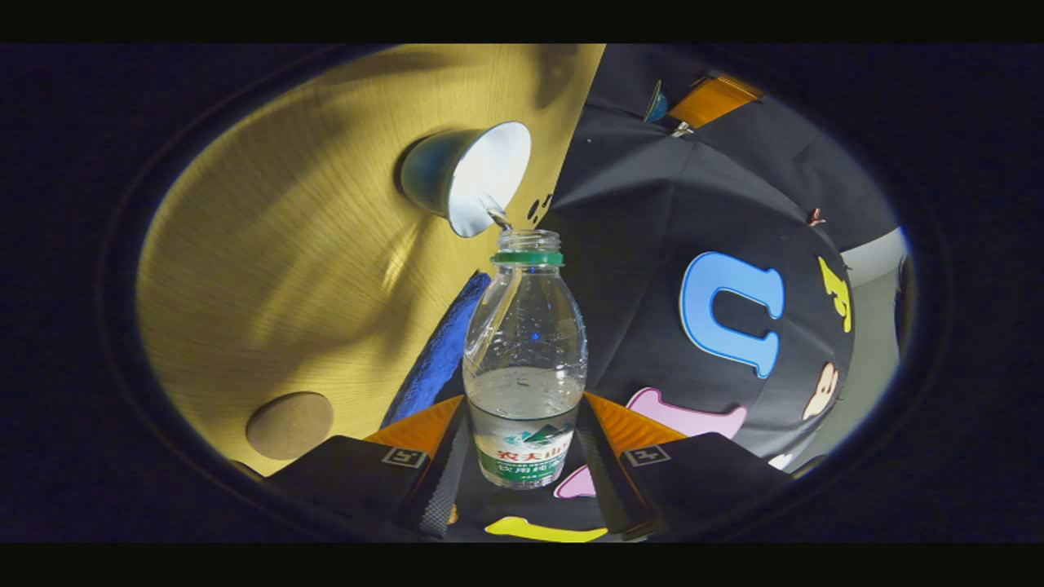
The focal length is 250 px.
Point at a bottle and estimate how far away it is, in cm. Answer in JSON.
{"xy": [527, 339], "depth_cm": 10.7}
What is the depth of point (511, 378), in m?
0.107
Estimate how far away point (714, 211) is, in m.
0.417
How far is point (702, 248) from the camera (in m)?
0.457
